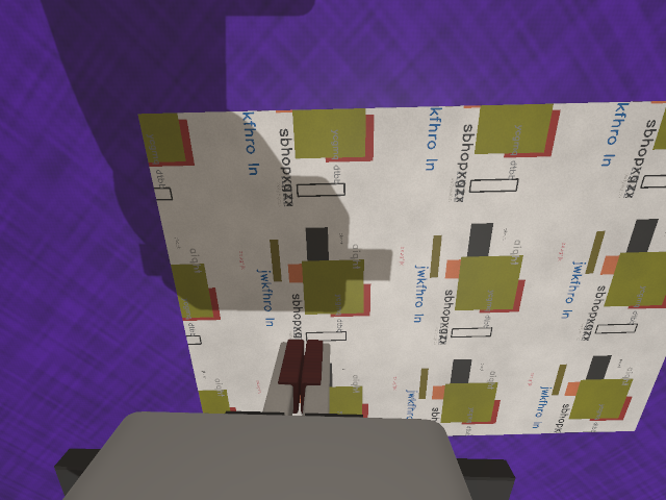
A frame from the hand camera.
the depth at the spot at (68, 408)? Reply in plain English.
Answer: 0.204 m or so.
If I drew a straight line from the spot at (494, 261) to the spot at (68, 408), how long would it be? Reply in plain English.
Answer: I'd say 0.284 m.
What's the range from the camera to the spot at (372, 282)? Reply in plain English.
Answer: It's 0.175 m away.
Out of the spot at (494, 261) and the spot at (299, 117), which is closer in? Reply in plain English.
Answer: The spot at (299, 117).
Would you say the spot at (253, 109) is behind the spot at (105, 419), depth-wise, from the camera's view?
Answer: no
